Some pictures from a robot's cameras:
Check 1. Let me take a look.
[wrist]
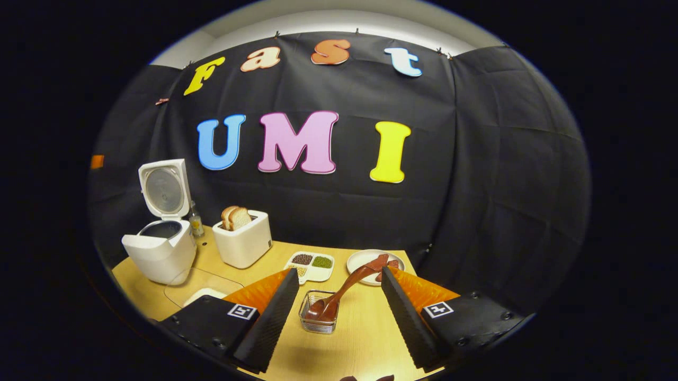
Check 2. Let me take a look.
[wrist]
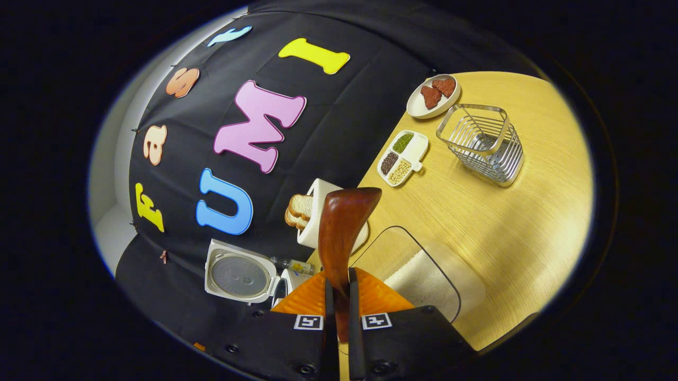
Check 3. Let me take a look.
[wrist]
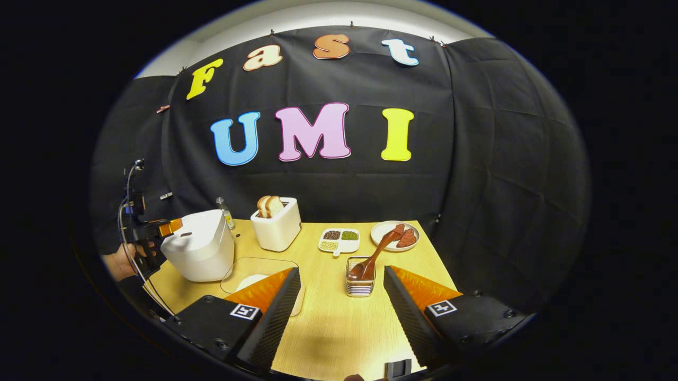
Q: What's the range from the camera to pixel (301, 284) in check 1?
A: approx. 41.5 cm
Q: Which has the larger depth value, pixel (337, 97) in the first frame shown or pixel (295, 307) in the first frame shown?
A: pixel (337, 97) in the first frame shown
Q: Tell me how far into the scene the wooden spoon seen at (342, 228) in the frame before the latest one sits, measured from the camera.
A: approx. 8.9 cm
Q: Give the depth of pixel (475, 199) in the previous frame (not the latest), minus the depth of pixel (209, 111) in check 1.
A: -41.6 cm
